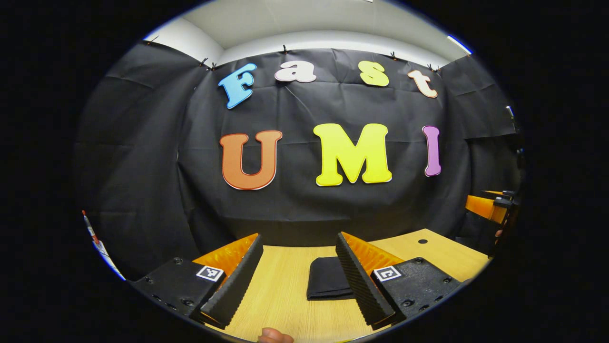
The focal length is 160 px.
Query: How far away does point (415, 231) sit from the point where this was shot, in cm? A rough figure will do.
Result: 62 centimetres.
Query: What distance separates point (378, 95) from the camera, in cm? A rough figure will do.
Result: 63 centimetres.
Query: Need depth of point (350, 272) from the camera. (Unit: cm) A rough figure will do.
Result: 9 centimetres.
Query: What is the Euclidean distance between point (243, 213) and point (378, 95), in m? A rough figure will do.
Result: 0.96 metres.
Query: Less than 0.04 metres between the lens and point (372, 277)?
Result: No.
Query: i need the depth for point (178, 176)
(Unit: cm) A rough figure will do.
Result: 64 centimetres.
